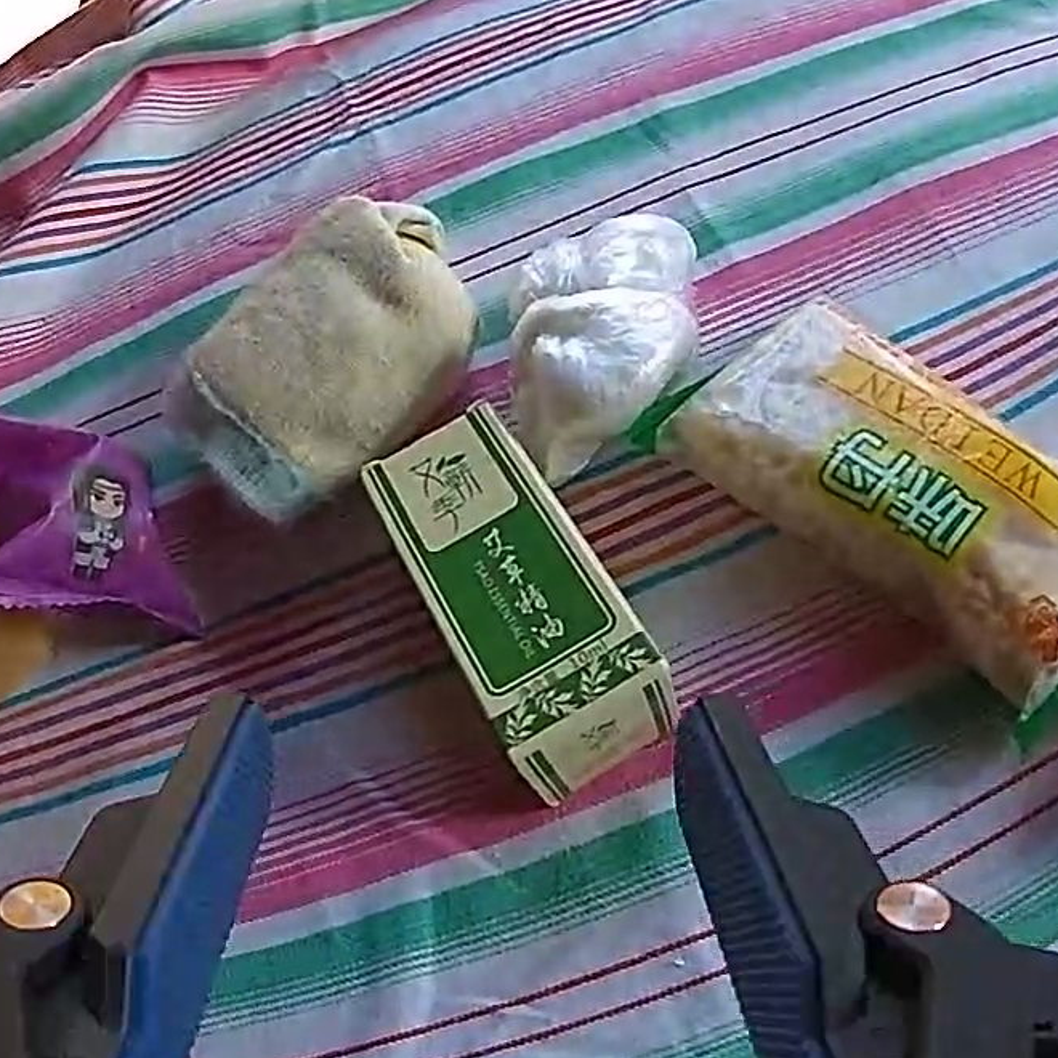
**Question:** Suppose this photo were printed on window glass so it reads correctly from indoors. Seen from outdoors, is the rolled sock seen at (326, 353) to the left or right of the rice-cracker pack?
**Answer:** right

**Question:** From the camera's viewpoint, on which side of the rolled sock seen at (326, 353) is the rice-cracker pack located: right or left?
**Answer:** right

